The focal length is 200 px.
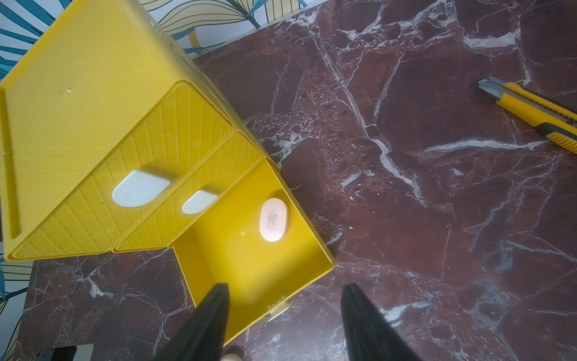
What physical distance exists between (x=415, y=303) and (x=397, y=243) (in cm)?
6.7

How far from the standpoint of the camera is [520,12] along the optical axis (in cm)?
29.1

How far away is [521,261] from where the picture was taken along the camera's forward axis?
9.09 inches

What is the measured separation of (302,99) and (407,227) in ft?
0.829

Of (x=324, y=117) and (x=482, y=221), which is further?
(x=324, y=117)

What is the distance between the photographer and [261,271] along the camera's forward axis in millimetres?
315

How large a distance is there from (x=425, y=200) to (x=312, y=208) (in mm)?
153

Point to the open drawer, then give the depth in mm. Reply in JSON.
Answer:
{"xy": [237, 258], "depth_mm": 330}

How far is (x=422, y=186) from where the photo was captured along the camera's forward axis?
278mm

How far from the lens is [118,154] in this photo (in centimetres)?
14.9

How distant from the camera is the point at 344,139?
327 mm

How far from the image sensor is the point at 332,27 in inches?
15.11

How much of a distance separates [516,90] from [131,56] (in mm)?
432

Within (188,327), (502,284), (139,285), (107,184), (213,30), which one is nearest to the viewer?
(188,327)

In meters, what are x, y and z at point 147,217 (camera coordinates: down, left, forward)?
(0.040, 0.144, 0.215)

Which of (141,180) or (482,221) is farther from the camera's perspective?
(482,221)

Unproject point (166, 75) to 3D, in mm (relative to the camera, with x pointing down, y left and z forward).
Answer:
(-67, 82, 143)

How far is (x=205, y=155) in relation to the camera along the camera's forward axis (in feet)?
0.666
